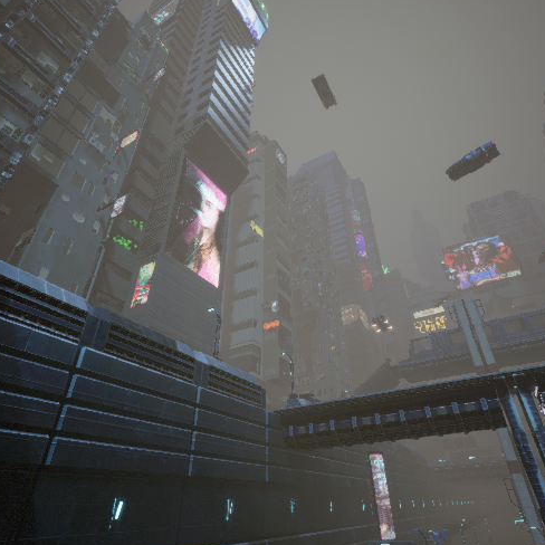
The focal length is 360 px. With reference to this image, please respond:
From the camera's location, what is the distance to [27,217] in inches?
1128

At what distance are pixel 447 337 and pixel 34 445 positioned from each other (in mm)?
42353

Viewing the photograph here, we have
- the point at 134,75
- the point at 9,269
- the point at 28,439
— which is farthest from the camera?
the point at 134,75

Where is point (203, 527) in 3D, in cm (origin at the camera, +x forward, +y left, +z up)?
(1545, 276, -1043)

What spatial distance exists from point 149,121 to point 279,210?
40133mm

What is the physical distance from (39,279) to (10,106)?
74.5ft

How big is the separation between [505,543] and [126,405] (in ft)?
323

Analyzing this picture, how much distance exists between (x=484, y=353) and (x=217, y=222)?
116 ft

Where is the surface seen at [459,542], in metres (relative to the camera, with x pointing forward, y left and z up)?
(56.96, -29.60, -42.25)

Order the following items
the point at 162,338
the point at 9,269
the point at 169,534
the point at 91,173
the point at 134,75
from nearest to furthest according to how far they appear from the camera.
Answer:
the point at 9,269, the point at 169,534, the point at 162,338, the point at 91,173, the point at 134,75

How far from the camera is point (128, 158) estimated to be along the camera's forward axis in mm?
35884

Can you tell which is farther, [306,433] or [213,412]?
[306,433]

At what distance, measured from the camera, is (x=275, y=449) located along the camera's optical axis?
21081 mm

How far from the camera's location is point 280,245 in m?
74.0

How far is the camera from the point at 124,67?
39447mm

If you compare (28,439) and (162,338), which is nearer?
(28,439)

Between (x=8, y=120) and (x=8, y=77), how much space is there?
3.76 metres

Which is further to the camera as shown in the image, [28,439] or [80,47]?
[80,47]

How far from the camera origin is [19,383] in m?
10.9

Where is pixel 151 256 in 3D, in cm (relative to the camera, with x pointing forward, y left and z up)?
(3430, 1130, 164)

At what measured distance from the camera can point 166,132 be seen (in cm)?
4530

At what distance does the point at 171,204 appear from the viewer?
36.9 m

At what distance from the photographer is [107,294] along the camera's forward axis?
103 feet
